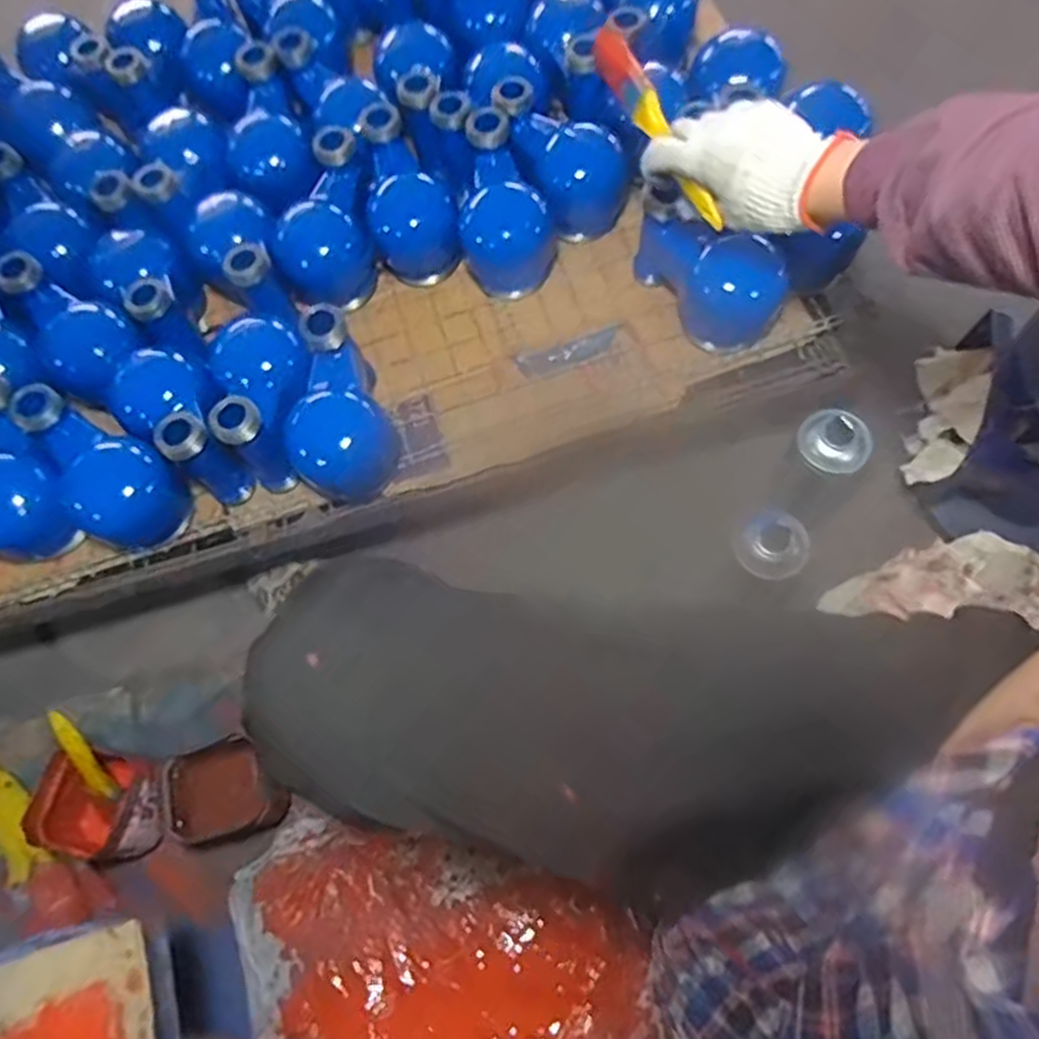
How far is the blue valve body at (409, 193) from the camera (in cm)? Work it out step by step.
Opposite edges: (367, 106), (440, 281)
Real size across the line of sight ≈ 19.6 cm
Size in pixels = sqrt((440 - 367)^2 + (281 - 106)^2) = 190 px
Focal length ≈ 740 px
Depth = focal length * real size / size in pixels = 740 * 19.6 / 190 = 76.3 cm
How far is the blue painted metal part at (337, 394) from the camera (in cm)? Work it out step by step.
Opposite edges: (302, 313), (381, 493)
Real size across the line of sight ≈ 18.1 cm
Size in pixels = sqrt((381 - 302)^2 + (493 - 313)^2) = 197 px
Depth = focal length * real size / size in pixels = 740 * 18.1 / 197 = 68.0 cm
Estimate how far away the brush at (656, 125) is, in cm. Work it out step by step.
Opposite edges: (600, 28), (720, 232)
Real size across the line of sight ≈ 18.2 cm
Size in pixels = sqrt((720 - 600)^2 + (232 - 28)^2) = 237 px
Depth = focal length * real size / size in pixels = 740 * 18.2 / 237 = 56.8 cm
